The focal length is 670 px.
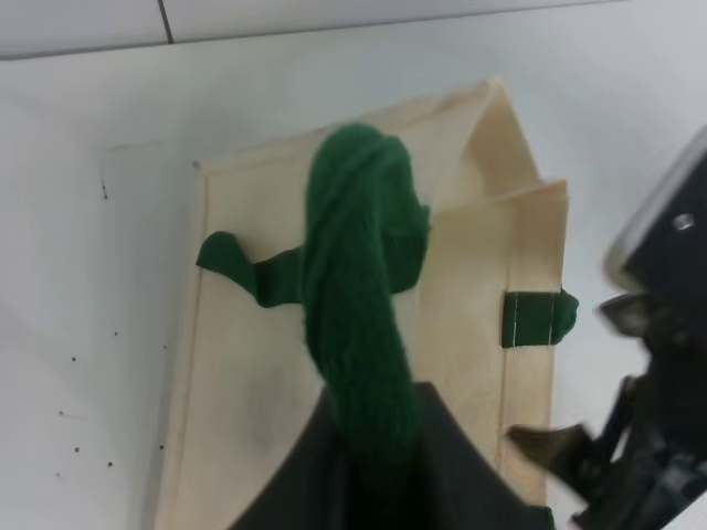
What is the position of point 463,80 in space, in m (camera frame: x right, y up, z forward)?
(0.091, 0.148, 0.552)

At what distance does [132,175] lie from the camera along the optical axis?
511mm

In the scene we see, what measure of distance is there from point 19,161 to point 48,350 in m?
0.14

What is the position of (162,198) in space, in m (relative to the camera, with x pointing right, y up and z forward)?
(-0.143, 0.048, 0.509)

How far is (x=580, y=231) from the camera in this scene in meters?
0.53

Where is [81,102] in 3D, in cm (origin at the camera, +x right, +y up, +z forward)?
(-20.8, 12.2, 52.0)

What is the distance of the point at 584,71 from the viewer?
1.847 feet

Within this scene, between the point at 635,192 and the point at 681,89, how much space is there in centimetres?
10.2

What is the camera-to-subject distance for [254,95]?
1.751 ft

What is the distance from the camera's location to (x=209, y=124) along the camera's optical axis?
0.53 metres

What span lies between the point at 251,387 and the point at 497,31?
352mm

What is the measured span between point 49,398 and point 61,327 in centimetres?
4.9

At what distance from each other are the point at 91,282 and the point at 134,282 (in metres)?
0.03

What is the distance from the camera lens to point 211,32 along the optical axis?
1.769 feet

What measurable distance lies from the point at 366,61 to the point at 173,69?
0.502 feet

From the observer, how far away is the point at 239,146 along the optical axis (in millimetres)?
523

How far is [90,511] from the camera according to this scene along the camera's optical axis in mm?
458

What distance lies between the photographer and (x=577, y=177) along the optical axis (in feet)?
1.78
